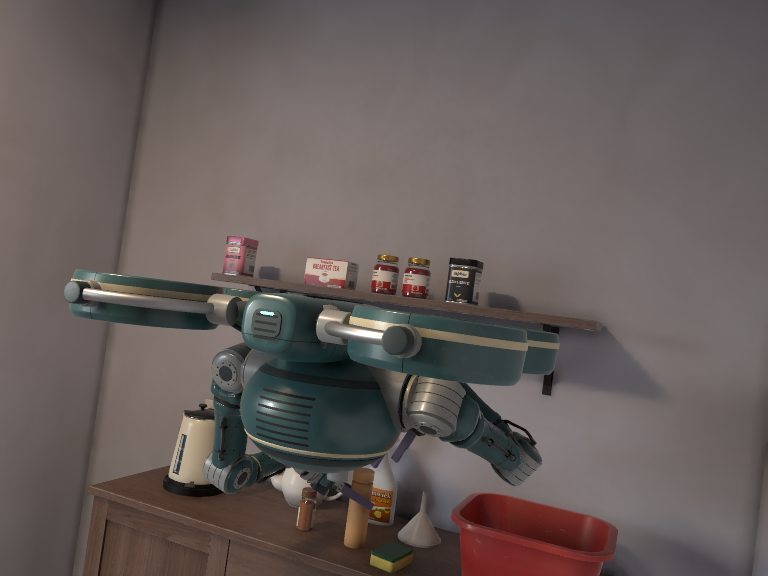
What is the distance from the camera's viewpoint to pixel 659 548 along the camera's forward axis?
1.58 meters

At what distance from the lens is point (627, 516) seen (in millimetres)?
1609

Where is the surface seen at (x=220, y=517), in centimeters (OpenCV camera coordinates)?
(-42.3, 59.4, 164.1)

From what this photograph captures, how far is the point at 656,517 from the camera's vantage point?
1584mm

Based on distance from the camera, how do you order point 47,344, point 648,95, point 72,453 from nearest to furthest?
point 648,95 → point 47,344 → point 72,453

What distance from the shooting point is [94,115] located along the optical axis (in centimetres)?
216.1

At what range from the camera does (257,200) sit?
2118mm

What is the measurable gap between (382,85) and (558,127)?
22.28 inches

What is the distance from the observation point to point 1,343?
1.94 meters

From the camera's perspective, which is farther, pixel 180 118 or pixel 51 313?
pixel 180 118

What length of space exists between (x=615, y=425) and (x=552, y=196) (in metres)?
0.63

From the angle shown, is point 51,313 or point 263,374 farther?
point 51,313

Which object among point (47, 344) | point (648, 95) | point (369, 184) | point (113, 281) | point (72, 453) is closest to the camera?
point (113, 281)

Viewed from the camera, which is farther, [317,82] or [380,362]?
[317,82]

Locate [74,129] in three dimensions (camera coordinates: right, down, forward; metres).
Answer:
(-1.022, -0.523, 2.095)

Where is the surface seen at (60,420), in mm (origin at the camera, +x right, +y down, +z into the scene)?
(-1108, 454, 2173)

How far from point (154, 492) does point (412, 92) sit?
54.40 inches

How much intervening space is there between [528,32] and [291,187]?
860mm

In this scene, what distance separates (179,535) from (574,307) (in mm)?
1193

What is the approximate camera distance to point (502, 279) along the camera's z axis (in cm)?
178.1

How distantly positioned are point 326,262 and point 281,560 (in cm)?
77.2

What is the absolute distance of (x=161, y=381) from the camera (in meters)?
2.21

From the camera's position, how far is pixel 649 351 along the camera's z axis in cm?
162.1
